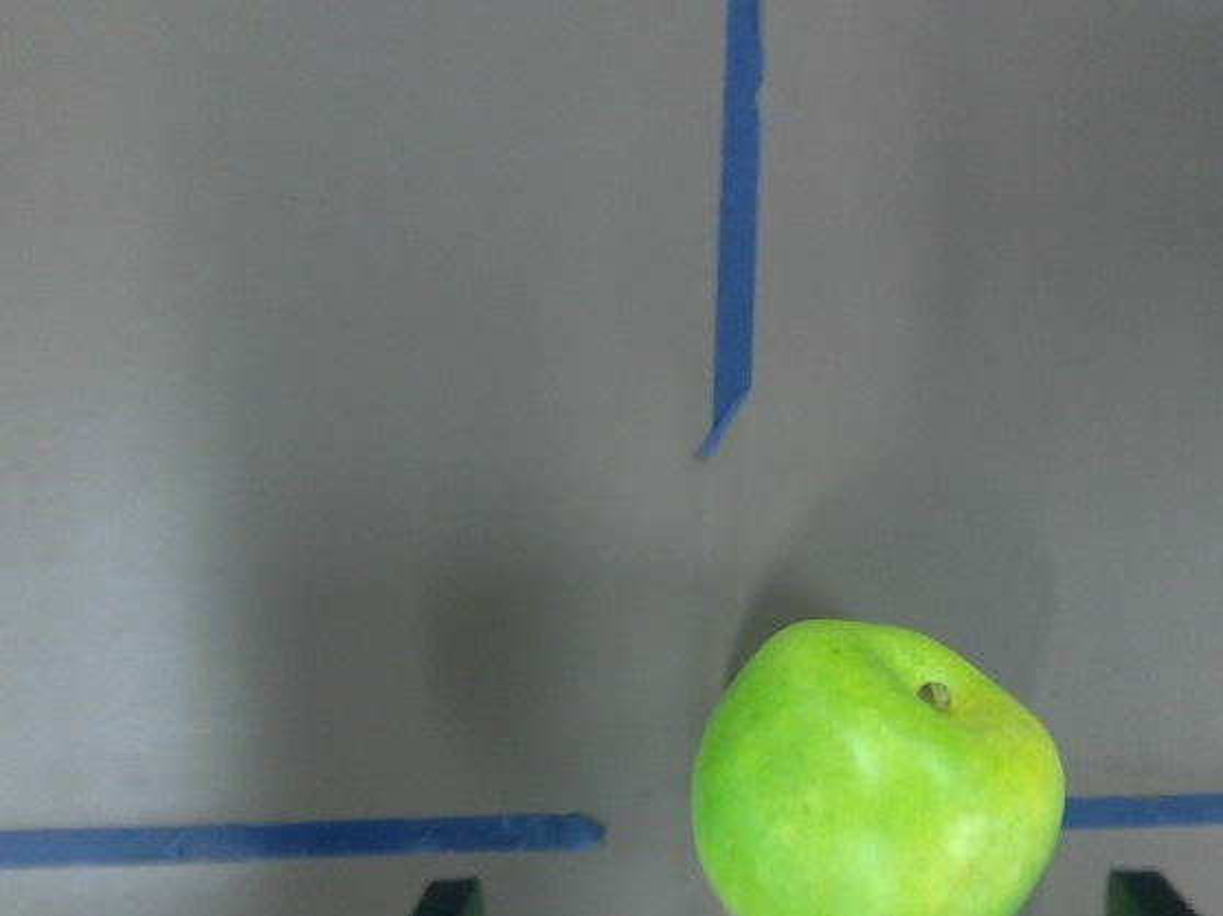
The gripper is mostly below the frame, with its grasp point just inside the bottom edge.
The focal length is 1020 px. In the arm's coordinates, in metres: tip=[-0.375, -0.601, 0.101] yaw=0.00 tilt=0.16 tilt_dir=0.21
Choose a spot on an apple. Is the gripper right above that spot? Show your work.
Apple: at (881, 791)
Going straight down, the gripper lands at: (727, 783)
Offset right in the picture ≈ 0.028 m
Offset up in the picture ≈ 0.002 m
Picture right, in the arm's axes = (cos(yaw), sin(yaw)) = (cos(0.00), sin(0.00)) = (1.000, 0.000)
Picture up, in the arm's axes = (-sin(yaw), cos(yaw)) = (0.000, 1.000)
Move = offset right · picture right + offset up · picture up = 0.028 · (1.000, 0.000) + 0.002 · (0.000, 1.000) = (0.028, 0.002) m
Goal = tip + move = (-0.375, -0.601) + (0.028, 0.002) = (-0.347, -0.599) m
Distance to move = √(0.028² + 0.002²) = 0.028 m
Lined up (within 0.02 m)? 0.028 ≥ 0.02, so no
